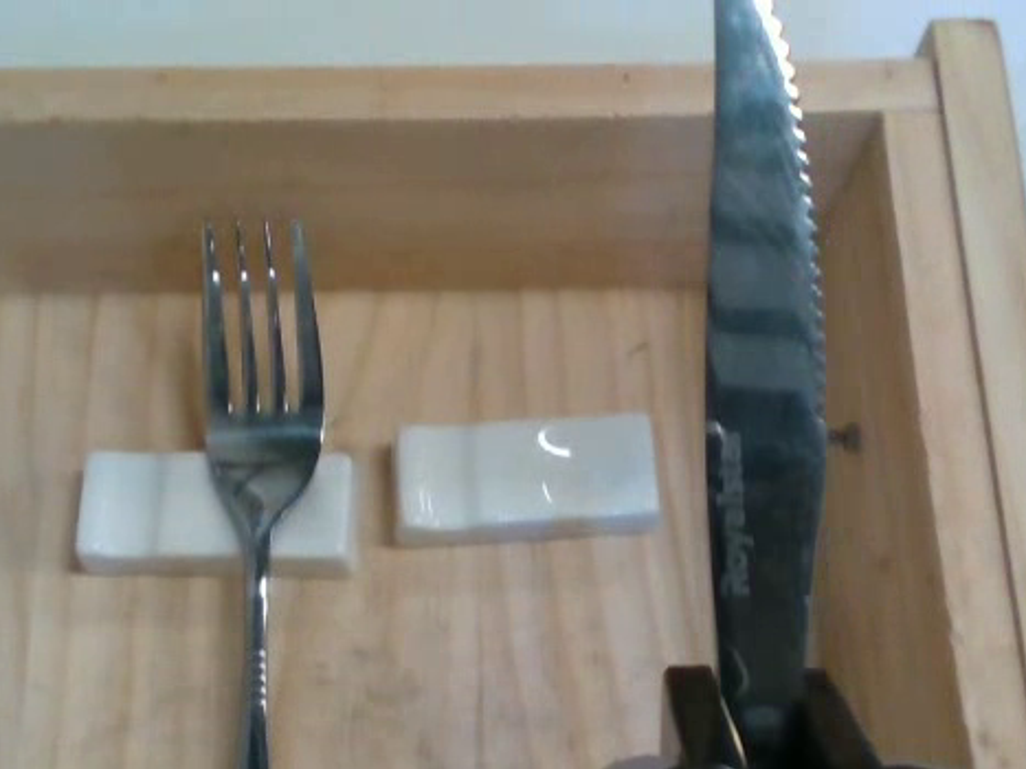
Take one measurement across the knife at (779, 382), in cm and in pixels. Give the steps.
Real size ~ 1.5 cm
Edges: (706, 382), (822, 382)
Size in pixels = 822 - 706 = 116 px
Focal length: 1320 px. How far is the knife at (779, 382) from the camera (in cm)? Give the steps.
Depth = focal length * real size / size in pixels = 1320 * 1.5 / 116 = 17.1 cm
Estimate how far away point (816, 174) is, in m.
0.356
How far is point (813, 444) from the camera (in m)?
0.170
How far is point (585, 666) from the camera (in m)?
0.378
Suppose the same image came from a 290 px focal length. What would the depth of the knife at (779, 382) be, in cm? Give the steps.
Depth = focal length * real size / size in pixels = 290 * 1.5 / 116 = 3.8 cm
